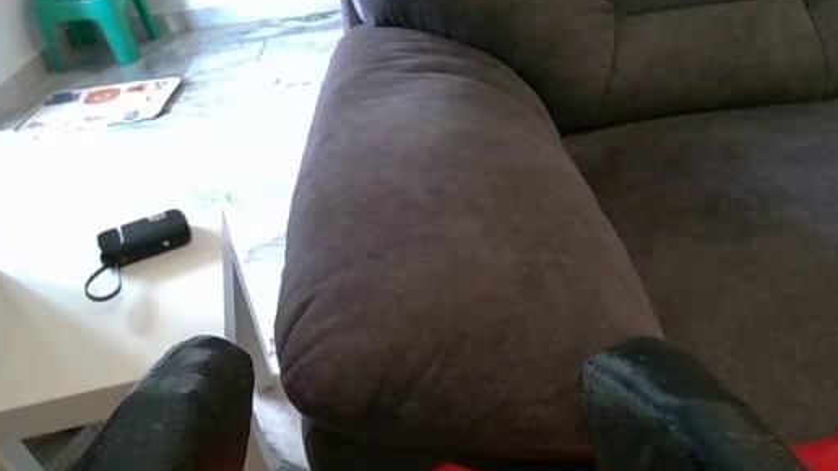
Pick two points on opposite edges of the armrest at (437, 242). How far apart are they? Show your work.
True span ≈ 26.2 cm
Endpoints: (292, 218), (636, 275)
Span in the image = √((636 − 292)² + (275 − 218)²) = 349 px
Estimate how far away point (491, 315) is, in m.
0.39
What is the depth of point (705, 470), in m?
0.07
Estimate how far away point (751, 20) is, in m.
0.78
